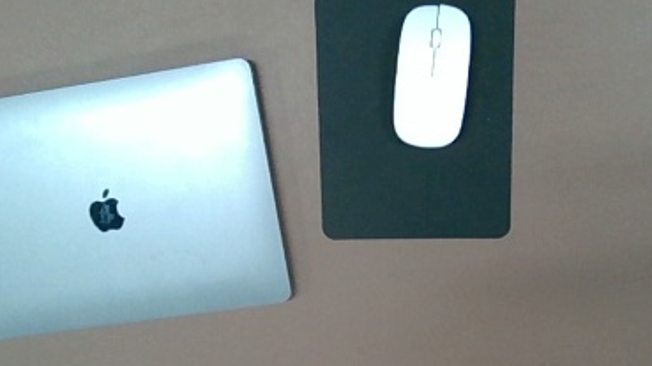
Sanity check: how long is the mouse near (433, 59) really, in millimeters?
115

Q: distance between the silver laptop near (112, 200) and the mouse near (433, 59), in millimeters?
303

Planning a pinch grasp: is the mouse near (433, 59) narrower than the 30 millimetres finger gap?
no

